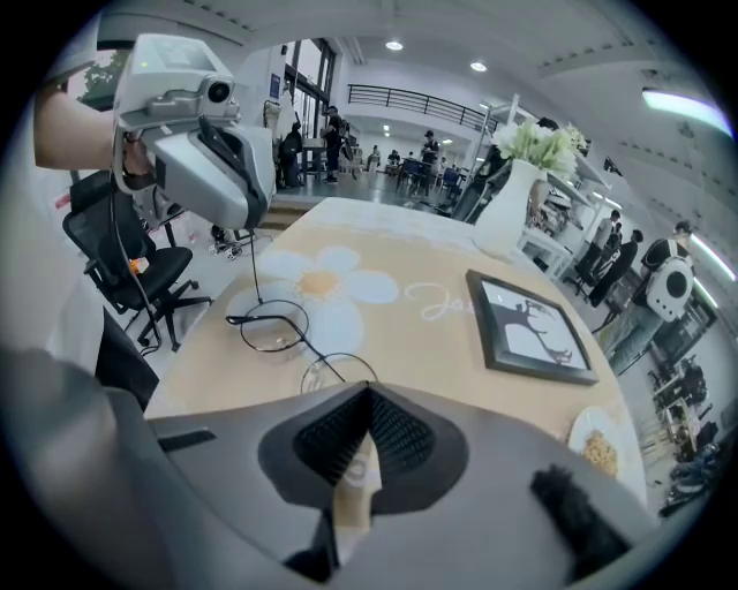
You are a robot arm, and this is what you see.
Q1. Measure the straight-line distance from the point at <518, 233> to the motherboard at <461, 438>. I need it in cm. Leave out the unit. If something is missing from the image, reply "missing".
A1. missing

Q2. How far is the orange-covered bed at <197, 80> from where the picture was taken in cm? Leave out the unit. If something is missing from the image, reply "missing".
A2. missing

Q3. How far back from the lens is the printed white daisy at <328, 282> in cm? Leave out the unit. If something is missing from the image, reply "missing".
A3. 19.2

